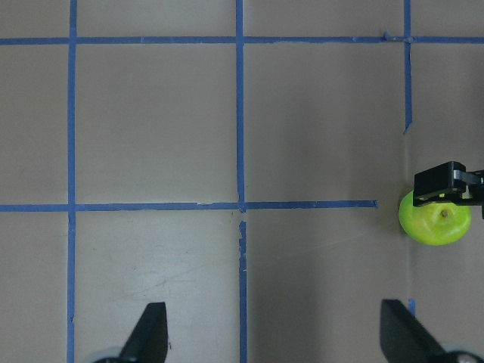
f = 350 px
How far forward is the green apple near x=434, y=223, measured from the fingertips along where the gripper points? Give it in inches. Reply in plain English.
Answer: Around 10.9 in forward.
Sideways distance, fingertips to the green apple near x=434, y=223? Give it in inches. Reply in plain English.
Answer: 8.8 in to the right, more or less.
